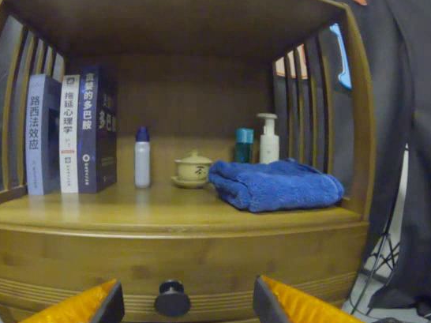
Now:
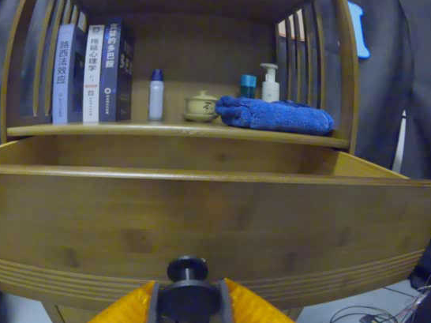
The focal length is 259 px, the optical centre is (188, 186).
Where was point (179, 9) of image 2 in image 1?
[166, 50]
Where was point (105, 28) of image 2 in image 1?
[80, 78]
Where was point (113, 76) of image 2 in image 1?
[91, 141]
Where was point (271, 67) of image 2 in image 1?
[269, 117]
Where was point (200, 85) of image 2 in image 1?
[191, 141]
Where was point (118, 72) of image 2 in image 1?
[97, 134]
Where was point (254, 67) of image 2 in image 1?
[250, 116]
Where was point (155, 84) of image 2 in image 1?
[141, 146]
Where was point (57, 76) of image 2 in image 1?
[28, 139]
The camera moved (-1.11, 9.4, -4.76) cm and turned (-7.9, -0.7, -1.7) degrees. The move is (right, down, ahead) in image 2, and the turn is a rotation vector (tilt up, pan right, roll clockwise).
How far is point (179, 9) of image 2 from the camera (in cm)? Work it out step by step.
Same point in image 1: (166, 50)
Lens distortion: too large to triangulate
Depth by eye ≈ 52.4 cm
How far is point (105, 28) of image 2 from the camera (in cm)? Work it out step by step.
Same point in image 1: (80, 78)
Lens distortion: too large to triangulate
Depth by eye ≈ 41.5 cm
